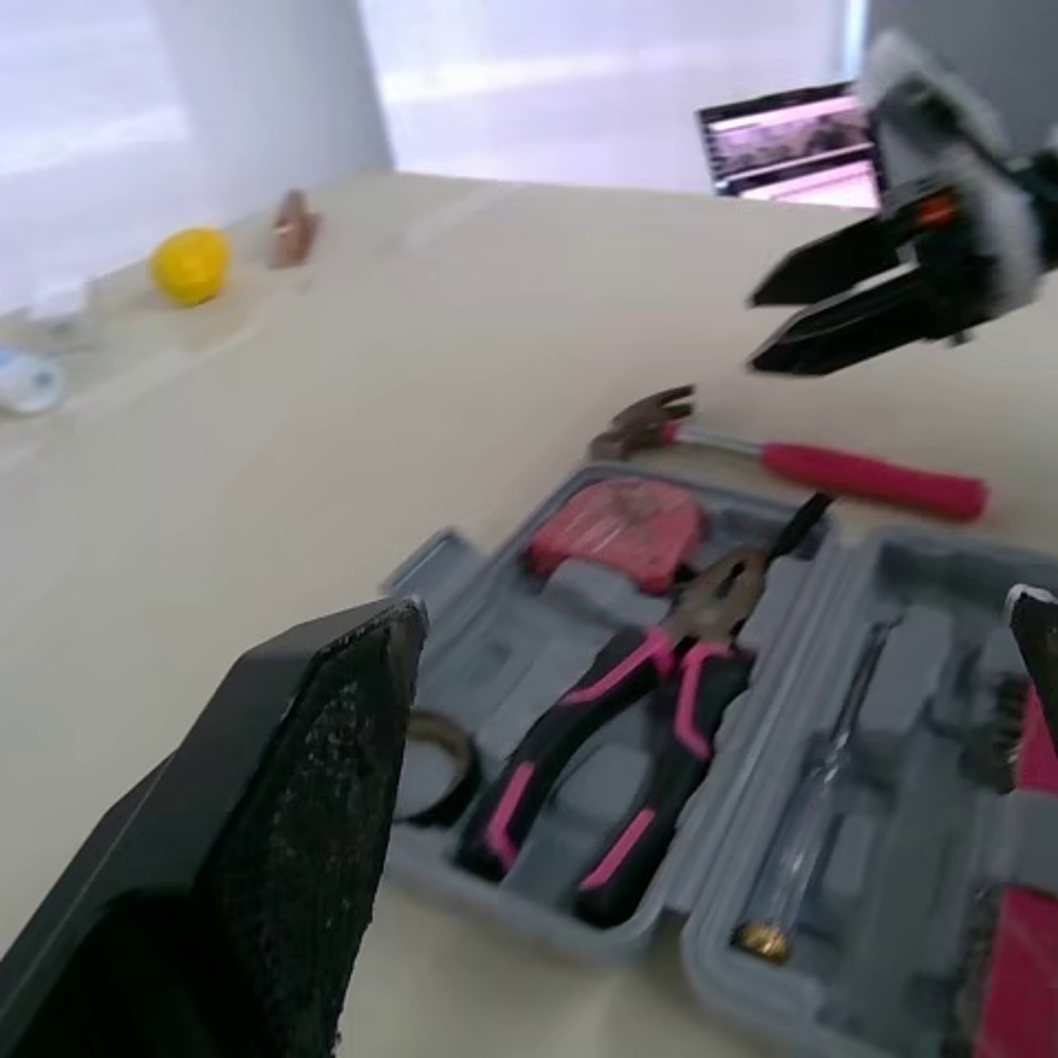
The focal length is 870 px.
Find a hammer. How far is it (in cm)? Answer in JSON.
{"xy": [651, 424], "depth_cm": 42.4}
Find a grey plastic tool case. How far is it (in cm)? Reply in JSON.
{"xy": [926, 838], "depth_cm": 23.5}
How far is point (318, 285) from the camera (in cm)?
64.2
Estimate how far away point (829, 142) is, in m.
1.042
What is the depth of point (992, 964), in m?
0.196
